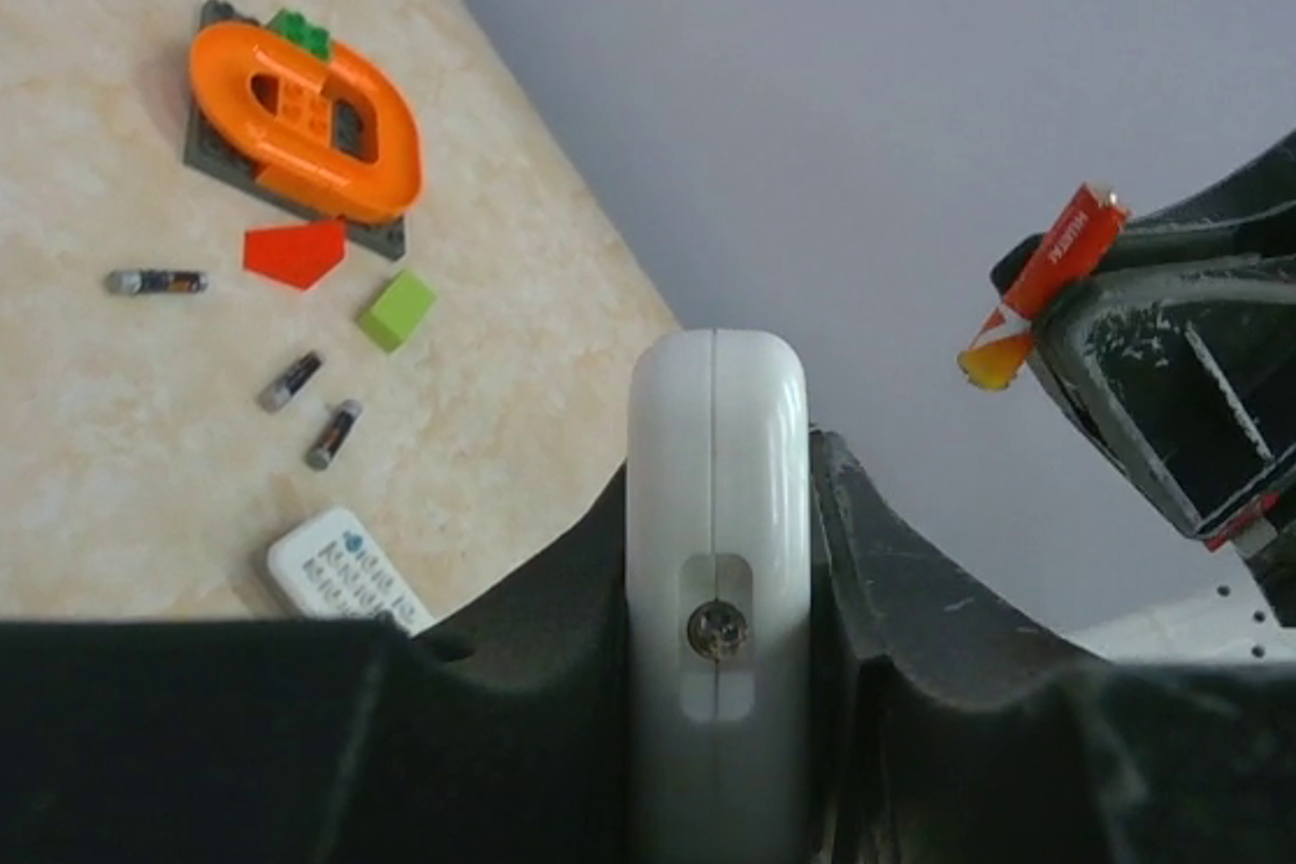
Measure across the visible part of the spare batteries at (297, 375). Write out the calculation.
Physical span ≈ 3.7 cm
Opposite edges: (262, 408), (319, 357)
Apparent span = √((319 − 262)² + (408 − 357)²) = 76 px
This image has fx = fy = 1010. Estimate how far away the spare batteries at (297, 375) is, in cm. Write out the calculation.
Depth = focal length × physical span / apparent span = 1010 × 3.7 / 76 = 49.2 cm
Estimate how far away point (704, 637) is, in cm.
8.7
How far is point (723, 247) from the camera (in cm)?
87.6
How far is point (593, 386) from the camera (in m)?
0.692
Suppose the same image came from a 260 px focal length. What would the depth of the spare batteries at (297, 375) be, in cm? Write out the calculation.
Depth = focal length × physical span / apparent span = 260 × 3.7 / 76 = 12.7 cm
